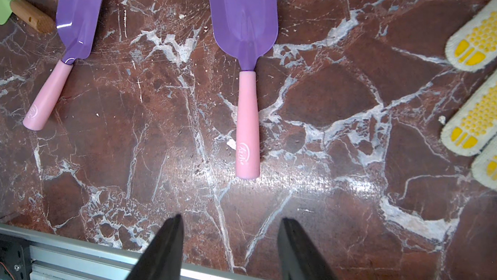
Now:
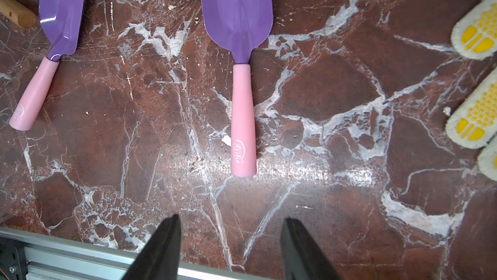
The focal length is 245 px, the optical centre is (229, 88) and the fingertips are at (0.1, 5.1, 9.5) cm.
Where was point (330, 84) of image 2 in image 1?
[331, 92]
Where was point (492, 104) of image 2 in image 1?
[484, 114]
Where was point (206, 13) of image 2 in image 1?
[215, 22]
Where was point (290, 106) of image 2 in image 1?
[293, 112]
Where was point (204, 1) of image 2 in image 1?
[213, 11]
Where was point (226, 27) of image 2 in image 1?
[233, 36]
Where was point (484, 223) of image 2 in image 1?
[478, 228]
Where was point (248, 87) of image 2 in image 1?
[253, 93]
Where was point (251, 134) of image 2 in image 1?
[255, 138]
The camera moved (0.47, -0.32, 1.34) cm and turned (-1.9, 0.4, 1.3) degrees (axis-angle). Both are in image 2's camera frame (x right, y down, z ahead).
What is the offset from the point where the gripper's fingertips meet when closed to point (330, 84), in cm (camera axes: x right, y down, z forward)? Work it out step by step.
In image 1: (331, 92)
Lens distortion: small
Corrected for the turn = (331, 92) rotated by (1.9, -0.4, -1.3) degrees = (329, 82)
Shift in y = 82 - 84 = -2 px, too small to triangulate
Estimated depth: about 23.2 cm
Right of the camera = (x - centre x) * depth / focal length = (330 - 229) * 23.2 / 245 = 9.6 cm
Down from the camera = (y - centre y) * depth / focal length = (84 - 88) * 23.2 / 245 = -0.4 cm
From the fingertips = (right, down, depth) - fingertips = (9.6, -0.4, 23.2) - (0.1, 5.1, 9.5) = (9.5, -5.5, 13.7) cm
Would the fingertips close on that exact spot? no
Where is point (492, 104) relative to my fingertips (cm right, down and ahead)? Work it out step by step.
In image 1: (484, 114)
Lens distortion: small
Corrected for the turn = (484, 114) rotated by (1.9, -0.4, -1.3) degrees = (480, 100)
Shift in x = 480 - 492 = -12 px
Pixels from centre = 480 - 229 = 251 px
Depth = (focal length * move right - pixels from centre * move ahead) / shift = (245 * 0.47 - 251 * 1.34) / (-12) = (115.15 - 336.34) / (-12) = -221.19 / (-12) = 18.4 cm
Right of the camera: about 19.9 cm
Down from the camera: about 1.1 cm
From the fingertips = (right, down, depth) - fingertips = (19.9, 1.1, 18.4) - (0.1, 5.1, 9.5) = (19.8, -4.0, 8.9) cm
Would the fingertips close on that exact spot? no
